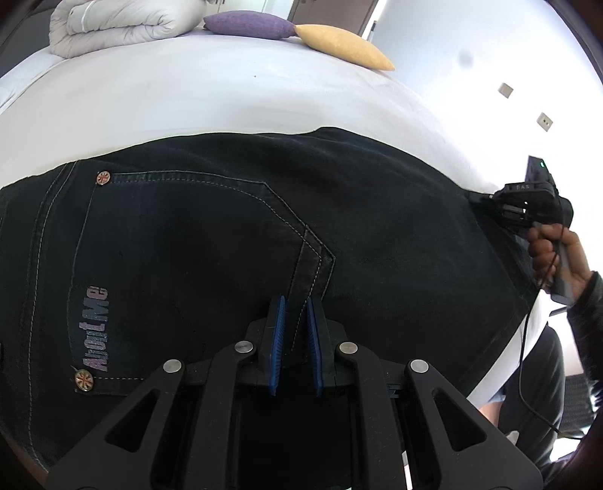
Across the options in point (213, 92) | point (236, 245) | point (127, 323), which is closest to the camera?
point (127, 323)

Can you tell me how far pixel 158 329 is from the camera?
10.5 centimetres

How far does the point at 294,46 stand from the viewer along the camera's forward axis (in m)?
0.68

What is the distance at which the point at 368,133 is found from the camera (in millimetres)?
315

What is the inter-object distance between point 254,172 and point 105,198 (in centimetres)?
12.3

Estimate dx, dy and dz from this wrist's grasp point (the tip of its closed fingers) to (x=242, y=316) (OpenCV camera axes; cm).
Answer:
(-2.9, 0.7, -0.6)

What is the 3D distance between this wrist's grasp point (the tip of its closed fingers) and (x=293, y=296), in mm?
9

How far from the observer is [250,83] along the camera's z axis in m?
0.34

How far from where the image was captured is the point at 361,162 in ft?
0.72

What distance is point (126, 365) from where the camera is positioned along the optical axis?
0.09 metres

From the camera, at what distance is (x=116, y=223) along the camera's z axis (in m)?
0.12

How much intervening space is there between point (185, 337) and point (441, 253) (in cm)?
22.9

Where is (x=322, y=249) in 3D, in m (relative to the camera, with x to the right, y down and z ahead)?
(0.019, 0.005, 0.163)

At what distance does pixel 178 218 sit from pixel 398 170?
0.739 ft

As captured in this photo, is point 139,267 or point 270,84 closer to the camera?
point 139,267

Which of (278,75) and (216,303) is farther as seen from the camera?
(278,75)

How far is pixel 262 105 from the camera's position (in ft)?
0.98

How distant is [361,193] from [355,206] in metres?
0.02

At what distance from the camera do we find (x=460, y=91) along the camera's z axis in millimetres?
1117

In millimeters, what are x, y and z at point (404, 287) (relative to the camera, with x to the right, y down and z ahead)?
(86, 36, 166)

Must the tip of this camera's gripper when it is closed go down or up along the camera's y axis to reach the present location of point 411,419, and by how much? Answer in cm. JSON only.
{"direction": "down", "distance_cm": 2.1}

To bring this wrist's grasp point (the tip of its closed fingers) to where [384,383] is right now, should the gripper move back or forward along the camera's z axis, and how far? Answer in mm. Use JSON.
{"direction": "back", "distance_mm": 72}

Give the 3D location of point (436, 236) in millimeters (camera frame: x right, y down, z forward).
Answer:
(146, -6, 206)

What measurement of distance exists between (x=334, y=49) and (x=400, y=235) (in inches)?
37.41

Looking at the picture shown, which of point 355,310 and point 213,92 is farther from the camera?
point 213,92

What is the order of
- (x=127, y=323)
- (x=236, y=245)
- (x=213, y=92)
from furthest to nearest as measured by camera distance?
(x=213, y=92)
(x=236, y=245)
(x=127, y=323)

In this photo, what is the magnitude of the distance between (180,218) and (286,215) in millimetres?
77
